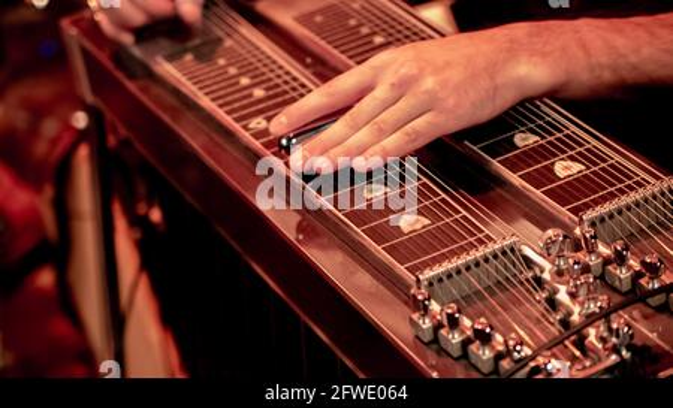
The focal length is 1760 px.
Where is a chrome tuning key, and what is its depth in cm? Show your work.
Position in the image: (483, 347)
Edges: (480, 317), (486, 372)
Apparent span = √((486 - 480)² + (372 - 317)²) = 55 px
True span ≈ 3.6 cm
Distance from the camera = focal length · true span / apparent span = 1760 · 3.6 / 55 = 115.2 cm
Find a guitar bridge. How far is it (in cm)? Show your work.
Position in the image: (474, 271)
Edges: (422, 287), (519, 254)
Apparent span = √((519 - 422)² + (287 - 254)²) = 102 px
True span ≈ 6.9 cm
Distance from the camera = focal length · true span / apparent span = 1760 · 6.9 / 102 = 119.1 cm
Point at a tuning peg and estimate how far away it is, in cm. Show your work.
Position in the image: (422, 316)
Edges: (418, 287), (426, 341)
Apparent span = √((426 - 418)² + (341 - 287)²) = 55 px
True span ≈ 3.6 cm
Distance from the camera = focal length · true span / apparent span = 1760 · 3.6 / 55 = 115.2 cm
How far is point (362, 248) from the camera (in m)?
1.244
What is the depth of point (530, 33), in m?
1.398
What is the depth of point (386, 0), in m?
1.587
